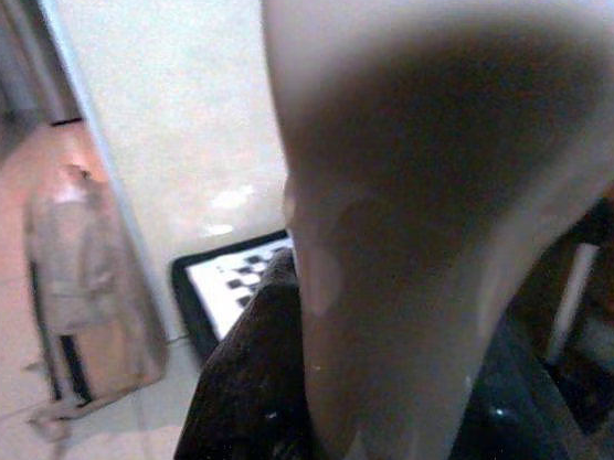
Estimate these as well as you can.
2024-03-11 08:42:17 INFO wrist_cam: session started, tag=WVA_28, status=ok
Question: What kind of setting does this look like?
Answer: Indoors, with a tiled floor

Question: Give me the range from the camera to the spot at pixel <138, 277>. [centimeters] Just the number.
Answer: 96.3

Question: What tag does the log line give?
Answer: WVA_28

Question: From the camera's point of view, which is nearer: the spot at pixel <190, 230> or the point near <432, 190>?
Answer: point near <432, 190>

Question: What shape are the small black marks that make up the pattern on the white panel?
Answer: Squares, like a checkerboard

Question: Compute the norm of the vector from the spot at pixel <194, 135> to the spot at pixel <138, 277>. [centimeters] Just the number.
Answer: 32.5

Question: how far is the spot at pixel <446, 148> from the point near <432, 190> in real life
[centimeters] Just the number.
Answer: 0.5

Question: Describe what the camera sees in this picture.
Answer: A large, blurry, brownish object very close to the camera blocks much of the view. Behind it are a pale wall, a dark-framed panel with a black and white checked pattern, and dark material near the bottom. On the left, a tan item that looks like a bag or cloth is on or near a tiled floor.

